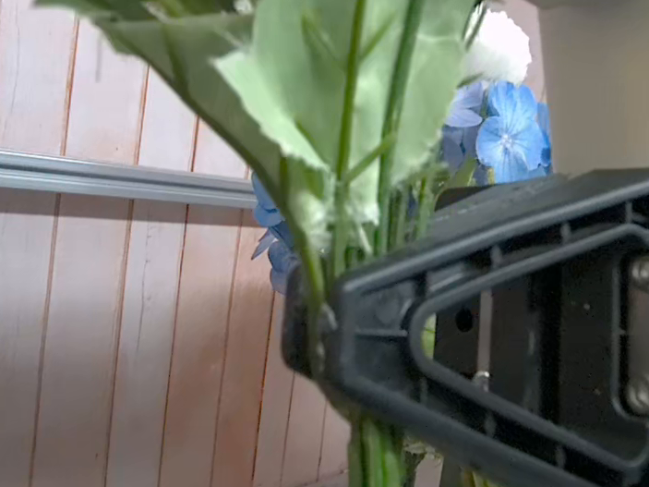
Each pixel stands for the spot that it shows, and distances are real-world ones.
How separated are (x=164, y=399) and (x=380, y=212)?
696mm

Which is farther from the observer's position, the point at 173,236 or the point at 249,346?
the point at 249,346

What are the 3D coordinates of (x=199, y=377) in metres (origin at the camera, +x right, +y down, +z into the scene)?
(-0.145, 0.148, 0.767)

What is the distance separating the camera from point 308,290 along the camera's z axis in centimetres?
9.3

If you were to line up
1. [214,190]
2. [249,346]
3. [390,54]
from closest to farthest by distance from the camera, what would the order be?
[390,54], [214,190], [249,346]

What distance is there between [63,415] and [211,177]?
0.888ft

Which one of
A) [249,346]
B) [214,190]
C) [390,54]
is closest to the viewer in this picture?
[390,54]

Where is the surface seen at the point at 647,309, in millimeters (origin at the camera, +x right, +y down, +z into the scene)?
(64, 12, 118)

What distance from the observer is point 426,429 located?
0.10 metres

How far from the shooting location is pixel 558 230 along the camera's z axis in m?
0.11

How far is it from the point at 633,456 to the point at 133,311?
642 mm

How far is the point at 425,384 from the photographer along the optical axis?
0.10 m

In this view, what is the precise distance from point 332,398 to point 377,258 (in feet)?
0.07

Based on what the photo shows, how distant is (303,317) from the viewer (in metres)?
0.10

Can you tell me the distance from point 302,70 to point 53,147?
1.946ft

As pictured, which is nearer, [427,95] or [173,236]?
[427,95]

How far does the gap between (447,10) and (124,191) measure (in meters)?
0.57

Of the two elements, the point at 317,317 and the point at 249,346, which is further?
the point at 249,346

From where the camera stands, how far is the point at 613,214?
0.12 meters

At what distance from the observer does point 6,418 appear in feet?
2.06

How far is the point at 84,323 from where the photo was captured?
66.5 centimetres

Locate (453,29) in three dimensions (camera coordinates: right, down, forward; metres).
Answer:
(0.019, -0.029, 0.087)

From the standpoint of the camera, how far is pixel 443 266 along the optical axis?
0.10 m
